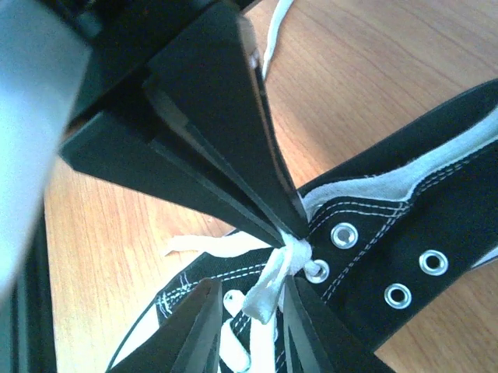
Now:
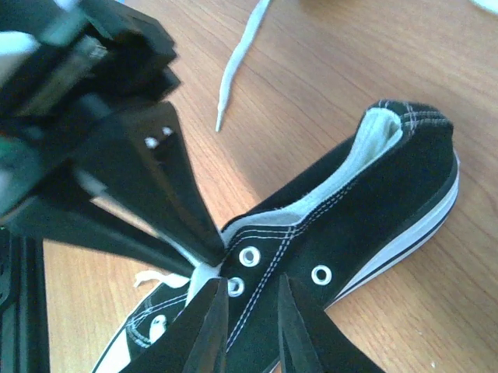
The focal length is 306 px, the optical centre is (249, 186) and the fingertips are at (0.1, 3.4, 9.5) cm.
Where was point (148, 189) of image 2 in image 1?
[242, 135]
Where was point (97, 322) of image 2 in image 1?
[111, 293]
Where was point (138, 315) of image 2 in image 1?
[171, 291]
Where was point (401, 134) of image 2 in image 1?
out of view
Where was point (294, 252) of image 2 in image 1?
[394, 232]
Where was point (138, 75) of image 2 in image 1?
out of view
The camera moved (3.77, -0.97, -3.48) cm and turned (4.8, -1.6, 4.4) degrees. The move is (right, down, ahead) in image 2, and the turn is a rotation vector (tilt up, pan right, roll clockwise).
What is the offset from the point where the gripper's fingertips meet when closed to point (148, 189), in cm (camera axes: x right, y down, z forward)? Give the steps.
Same point in image 1: (242, 135)
Lens distortion: small
Corrected for the turn = (242, 135) rotated by (-4.8, 1.6, -4.4) degrees = (248, 161)
Shift in x = 248 - 148 = 100 px
Pixels from centre = 248 - 249 = -1 px
Depth = (focal length * move right - pixels from centre * move ahead) / shift = (306 * 3.77 - (-1) * (-3.48)) / 100 = (1153.62 - 3.48) / 100 = 1150.14 / 100 = 11.5 cm
Right of the camera = (x - centre x) * depth / focal length = (148 - 249) * 11.5 / 306 = -3.8 cm
Down from the camera = (y - centre y) * depth / focal length = (189 - 186) * 11.5 / 306 = 0.1 cm
From the fingertips = (right, down, depth) - fingertips = (-3.8, 0.1, 11.5) - (0.1, 3.4, 9.5) = (-3.9, -3.3, 2.0) cm
Between the fingers? no
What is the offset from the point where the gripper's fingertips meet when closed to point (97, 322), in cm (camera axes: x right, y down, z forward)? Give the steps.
Same point in image 1: (111, 293)
Lens distortion: small
Corrected for the turn = (111, 293) rotated by (-4.8, 1.6, -4.4) degrees = (126, 332)
Shift in x = 126 - 97 = 29 px
Pixels from centre = 126 - 249 = -123 px
Depth = (focal length * move right - pixels from centre * move ahead) / shift = (306 * 3.77 - (-123) * (-3.48)) / 29 = (1153.62 - 428.04) / 29 = 725.58 / 29 = 25.0 cm
Right of the camera: about -12.6 cm
Down from the camera: about 11.2 cm
From the fingertips = (right, down, depth) - fingertips = (-12.6, 11.2, 25.0) - (0.1, 3.4, 9.5) = (-12.7, 7.8, 15.5) cm
Between the fingers? no
